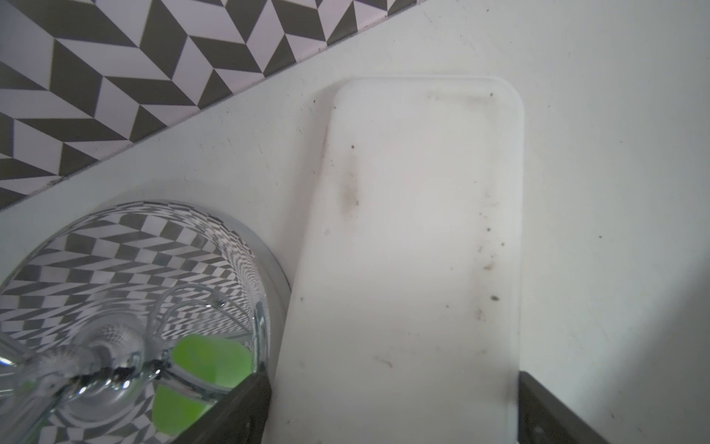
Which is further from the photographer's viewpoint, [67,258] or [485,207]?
[67,258]

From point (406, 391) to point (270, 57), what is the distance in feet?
0.68

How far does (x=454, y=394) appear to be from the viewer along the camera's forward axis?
0.270ft

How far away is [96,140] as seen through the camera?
6.63 inches

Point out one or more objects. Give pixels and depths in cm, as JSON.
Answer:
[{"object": "white pencil case", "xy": [415, 230], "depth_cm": 9.9}]

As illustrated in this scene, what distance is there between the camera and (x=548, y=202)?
0.14 meters

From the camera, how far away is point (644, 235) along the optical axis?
136 mm

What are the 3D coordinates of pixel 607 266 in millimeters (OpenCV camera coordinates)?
(132, 20, 133)

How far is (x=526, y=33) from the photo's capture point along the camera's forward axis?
174 mm

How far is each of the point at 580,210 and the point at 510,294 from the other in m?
0.09

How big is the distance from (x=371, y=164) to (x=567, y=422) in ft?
0.32

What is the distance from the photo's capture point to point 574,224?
5.48 inches

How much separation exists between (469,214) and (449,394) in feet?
0.20

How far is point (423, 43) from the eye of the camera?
0.18 meters

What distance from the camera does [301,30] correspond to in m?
0.17

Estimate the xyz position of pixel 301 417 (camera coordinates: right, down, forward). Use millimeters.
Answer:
(-21, 62, 86)

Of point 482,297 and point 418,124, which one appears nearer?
point 482,297
